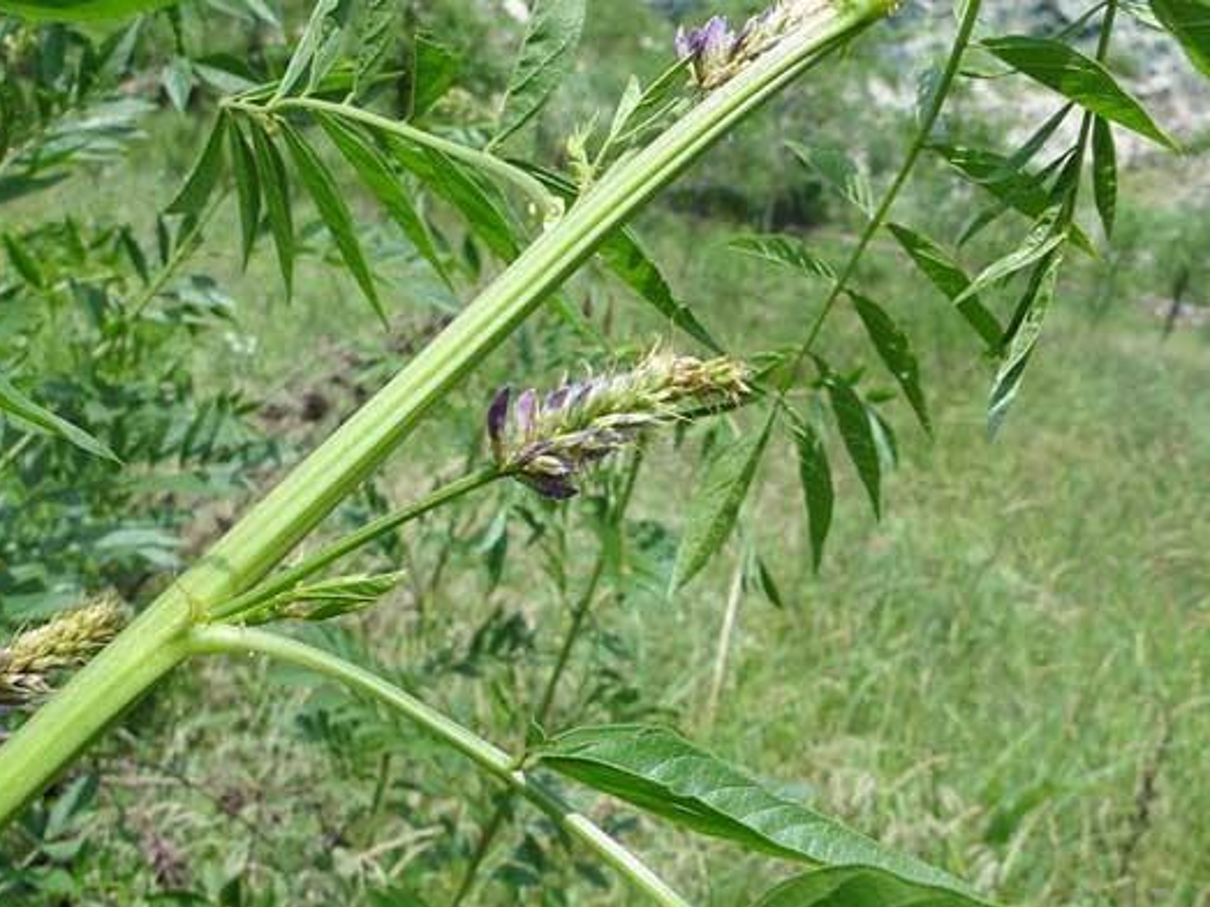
Measure the green leaflet at (x=716, y=799) for me, longest side. Measure in inches.
Answer:
1.9 inches, roughly.
